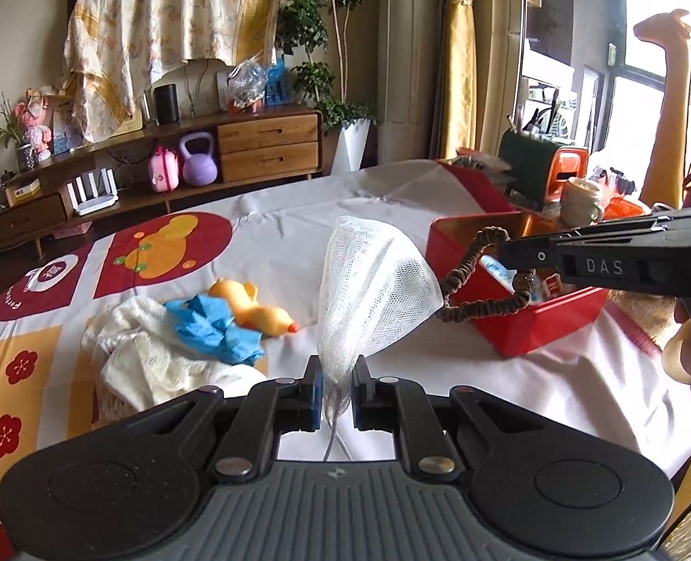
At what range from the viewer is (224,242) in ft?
1.54

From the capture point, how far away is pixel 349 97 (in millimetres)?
1698

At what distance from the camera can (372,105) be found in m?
1.75

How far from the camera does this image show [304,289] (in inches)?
15.23

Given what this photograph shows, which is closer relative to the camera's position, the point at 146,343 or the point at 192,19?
the point at 146,343

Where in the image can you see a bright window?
(635, 98)

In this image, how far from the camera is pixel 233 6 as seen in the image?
1.24 metres

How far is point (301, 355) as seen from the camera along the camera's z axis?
0.30 meters

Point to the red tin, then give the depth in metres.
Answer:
(519, 325), 0.281 metres

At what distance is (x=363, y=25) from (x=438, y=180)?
149.5 centimetres

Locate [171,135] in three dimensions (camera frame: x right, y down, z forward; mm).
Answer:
(-820, -686, 1390)

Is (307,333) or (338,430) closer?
(338,430)

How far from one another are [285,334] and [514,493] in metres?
0.29

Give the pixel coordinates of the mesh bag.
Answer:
[371,292]

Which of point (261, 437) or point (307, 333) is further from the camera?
point (307, 333)

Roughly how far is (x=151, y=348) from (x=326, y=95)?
5.662ft

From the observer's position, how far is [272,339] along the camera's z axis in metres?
0.32

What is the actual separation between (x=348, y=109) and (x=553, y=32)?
1.66m

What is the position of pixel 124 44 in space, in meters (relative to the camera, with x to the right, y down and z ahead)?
(-1.023, -1.112, 1.088)

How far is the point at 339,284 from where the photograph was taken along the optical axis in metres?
0.15
